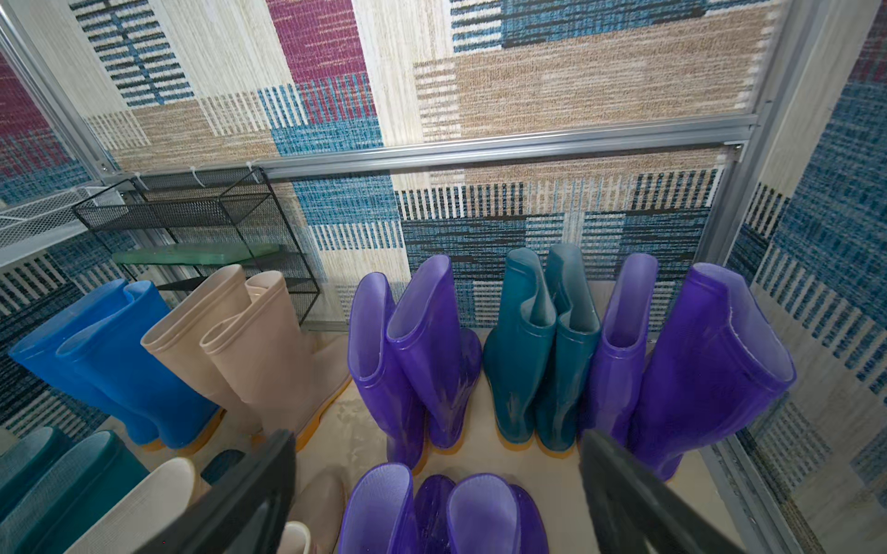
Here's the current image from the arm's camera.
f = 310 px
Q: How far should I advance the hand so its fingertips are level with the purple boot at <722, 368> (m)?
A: about 0.175 m
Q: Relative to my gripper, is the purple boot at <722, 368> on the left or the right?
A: right
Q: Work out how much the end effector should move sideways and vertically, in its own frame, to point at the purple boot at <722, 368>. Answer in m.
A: 0.277 m right / 0.125 m down
